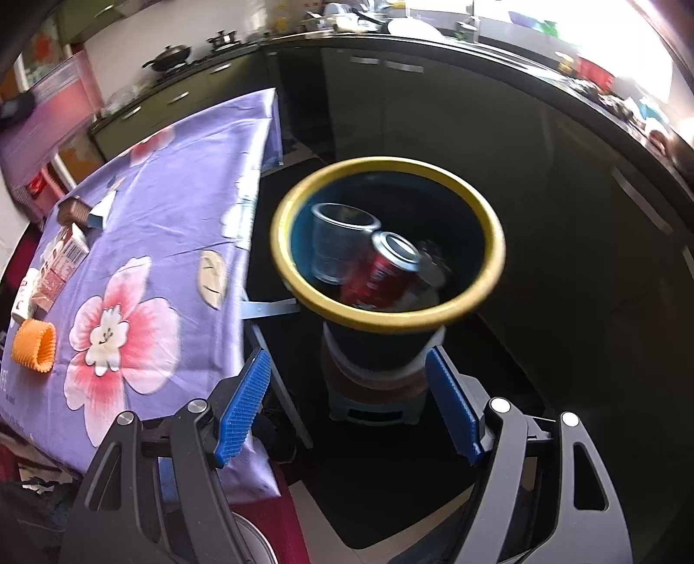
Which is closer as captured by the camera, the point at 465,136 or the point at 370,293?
the point at 370,293

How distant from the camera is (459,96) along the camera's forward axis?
0.422 meters

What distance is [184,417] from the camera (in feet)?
0.210

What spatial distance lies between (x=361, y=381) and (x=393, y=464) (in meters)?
0.388

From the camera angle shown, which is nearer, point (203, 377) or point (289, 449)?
point (203, 377)

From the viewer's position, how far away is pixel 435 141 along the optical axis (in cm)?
57.7

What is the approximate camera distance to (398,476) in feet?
1.958

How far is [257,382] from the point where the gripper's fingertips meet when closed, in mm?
47

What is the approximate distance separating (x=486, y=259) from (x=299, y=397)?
698mm

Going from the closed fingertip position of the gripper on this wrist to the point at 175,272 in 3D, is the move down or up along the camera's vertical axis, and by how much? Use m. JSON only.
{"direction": "up", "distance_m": 0.047}

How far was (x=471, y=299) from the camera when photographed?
191 mm

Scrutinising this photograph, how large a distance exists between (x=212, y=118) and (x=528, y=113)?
552mm

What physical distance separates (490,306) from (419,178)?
57.2 centimetres

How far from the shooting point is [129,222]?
9.17 inches

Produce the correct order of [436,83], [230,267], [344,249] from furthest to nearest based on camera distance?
[436,83] → [344,249] → [230,267]

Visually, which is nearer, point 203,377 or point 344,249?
point 203,377

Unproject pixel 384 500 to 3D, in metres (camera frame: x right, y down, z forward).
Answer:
(0.114, 0.600, 0.559)

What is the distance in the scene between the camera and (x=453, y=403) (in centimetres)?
8.0

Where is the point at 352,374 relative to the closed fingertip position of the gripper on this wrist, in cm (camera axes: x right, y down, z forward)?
(1.4, 12.0, 32.4)

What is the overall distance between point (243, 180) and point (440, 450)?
0.791 m

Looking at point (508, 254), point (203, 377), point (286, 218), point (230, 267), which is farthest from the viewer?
point (508, 254)

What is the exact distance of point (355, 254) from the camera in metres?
0.300

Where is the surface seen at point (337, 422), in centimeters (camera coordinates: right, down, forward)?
(-1.8, 39.6, 70.3)

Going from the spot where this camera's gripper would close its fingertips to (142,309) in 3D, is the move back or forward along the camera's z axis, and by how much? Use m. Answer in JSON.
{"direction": "forward", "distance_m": 0.034}

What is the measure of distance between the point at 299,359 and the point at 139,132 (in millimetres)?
1740

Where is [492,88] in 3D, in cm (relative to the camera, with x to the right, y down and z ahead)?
(28.1, -37.4, 34.0)

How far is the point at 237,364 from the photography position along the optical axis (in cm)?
13.3
